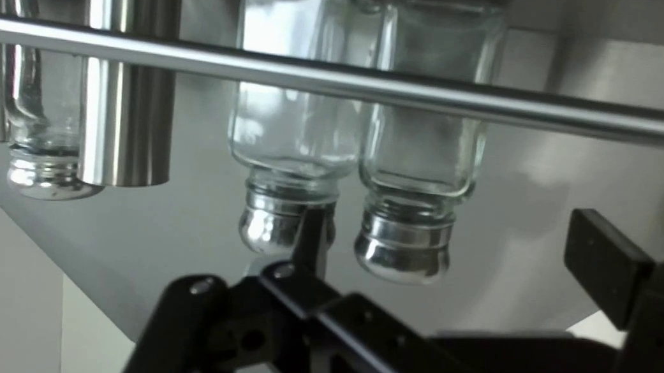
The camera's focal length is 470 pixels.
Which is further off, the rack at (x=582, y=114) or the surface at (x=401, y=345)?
the rack at (x=582, y=114)
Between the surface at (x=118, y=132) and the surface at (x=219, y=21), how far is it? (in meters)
about 0.101 meters
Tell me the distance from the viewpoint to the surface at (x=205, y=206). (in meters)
about 0.315 meters
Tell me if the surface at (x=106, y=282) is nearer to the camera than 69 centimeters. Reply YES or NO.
YES
